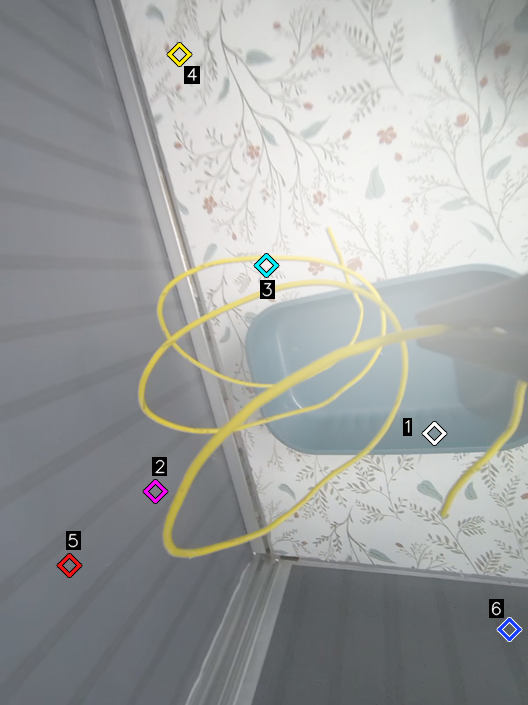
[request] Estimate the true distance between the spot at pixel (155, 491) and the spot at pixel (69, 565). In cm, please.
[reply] ~9.8 centimeters
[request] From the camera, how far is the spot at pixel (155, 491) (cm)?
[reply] ~34.4 centimeters
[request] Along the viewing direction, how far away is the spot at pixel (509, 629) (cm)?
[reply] ~36.3 centimeters
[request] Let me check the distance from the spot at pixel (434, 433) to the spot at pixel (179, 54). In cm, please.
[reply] ~48.8 centimeters
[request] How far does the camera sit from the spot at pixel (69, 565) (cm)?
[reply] ~25.3 centimeters
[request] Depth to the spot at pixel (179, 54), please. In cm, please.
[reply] ~31.5 centimeters
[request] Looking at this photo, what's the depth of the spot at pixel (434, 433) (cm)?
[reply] ~29.8 centimeters
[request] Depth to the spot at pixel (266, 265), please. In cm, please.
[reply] ~35.0 centimeters
